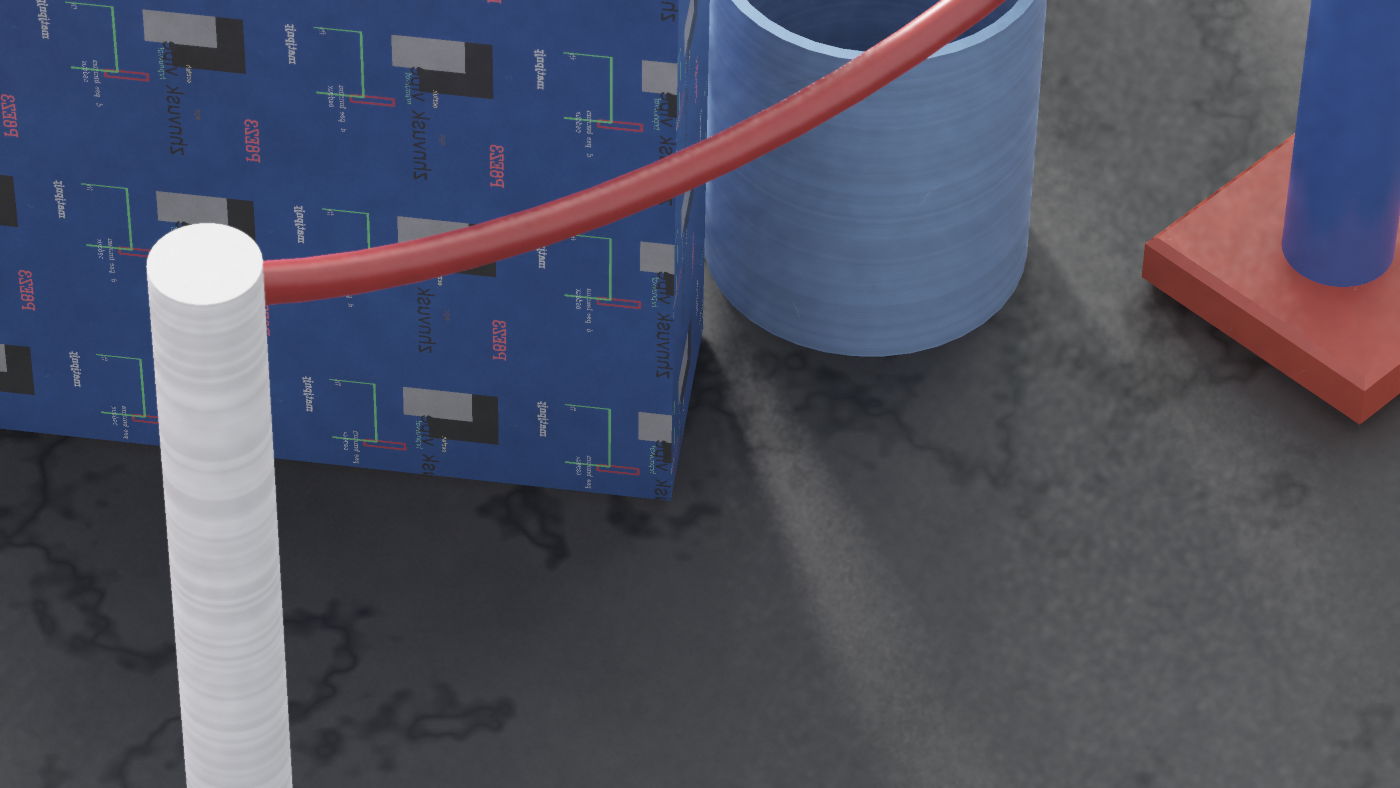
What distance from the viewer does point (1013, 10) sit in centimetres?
127.2

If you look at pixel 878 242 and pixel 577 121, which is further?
pixel 878 242

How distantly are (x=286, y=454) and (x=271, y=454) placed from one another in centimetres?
26.7

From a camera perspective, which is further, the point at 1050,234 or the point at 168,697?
the point at 1050,234

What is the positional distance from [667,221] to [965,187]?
0.094 meters

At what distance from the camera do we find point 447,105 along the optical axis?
3.981 ft

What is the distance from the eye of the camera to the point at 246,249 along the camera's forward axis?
100.2 centimetres

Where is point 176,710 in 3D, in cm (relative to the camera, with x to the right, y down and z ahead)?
(-11.4, 6.9, 124.8)

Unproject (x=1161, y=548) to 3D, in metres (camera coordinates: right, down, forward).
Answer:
(0.104, 0.035, 1.286)

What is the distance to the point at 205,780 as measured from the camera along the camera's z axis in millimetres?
1087

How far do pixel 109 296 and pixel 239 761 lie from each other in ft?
0.702

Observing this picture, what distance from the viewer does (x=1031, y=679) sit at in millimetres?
1258

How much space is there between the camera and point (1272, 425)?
1.313 m

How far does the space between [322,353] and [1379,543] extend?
0.791 feet

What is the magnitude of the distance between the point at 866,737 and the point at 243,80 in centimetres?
19.6

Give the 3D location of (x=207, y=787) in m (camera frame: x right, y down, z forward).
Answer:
(-0.094, 0.075, 1.088)

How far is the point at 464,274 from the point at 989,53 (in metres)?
0.127

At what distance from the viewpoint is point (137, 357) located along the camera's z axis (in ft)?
4.206

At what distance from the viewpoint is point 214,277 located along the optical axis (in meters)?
0.997

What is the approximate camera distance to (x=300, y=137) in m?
1.226
